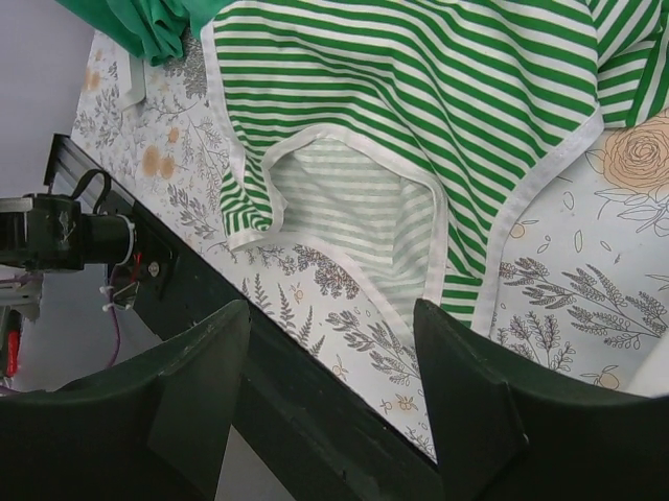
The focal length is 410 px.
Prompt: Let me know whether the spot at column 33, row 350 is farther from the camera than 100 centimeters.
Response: no

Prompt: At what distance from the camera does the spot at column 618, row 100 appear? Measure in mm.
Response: 218

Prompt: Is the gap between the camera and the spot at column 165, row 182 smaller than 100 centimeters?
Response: yes

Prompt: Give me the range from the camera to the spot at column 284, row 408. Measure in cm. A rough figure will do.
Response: 37

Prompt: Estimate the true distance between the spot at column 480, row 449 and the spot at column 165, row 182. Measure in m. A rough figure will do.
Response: 0.49

